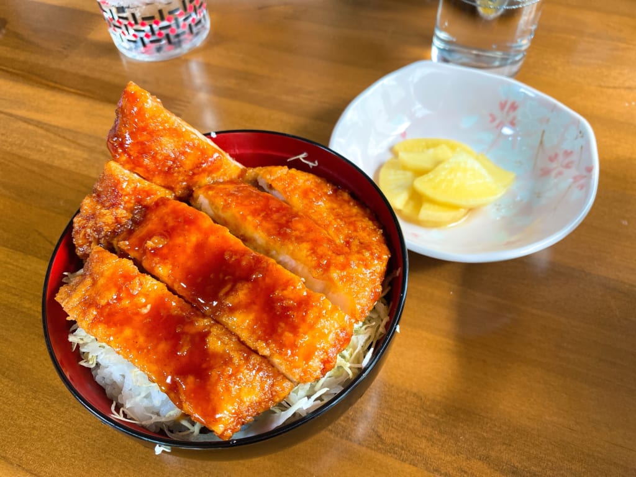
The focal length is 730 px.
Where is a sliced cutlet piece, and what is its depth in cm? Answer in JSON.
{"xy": [240, 290], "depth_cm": 25.4}
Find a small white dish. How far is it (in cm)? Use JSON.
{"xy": [492, 133], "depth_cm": 38.4}
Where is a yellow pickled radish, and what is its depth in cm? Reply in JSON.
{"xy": [459, 183], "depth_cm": 34.0}
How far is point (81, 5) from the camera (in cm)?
47.6
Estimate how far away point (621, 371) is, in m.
0.293
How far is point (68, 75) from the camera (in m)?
0.424
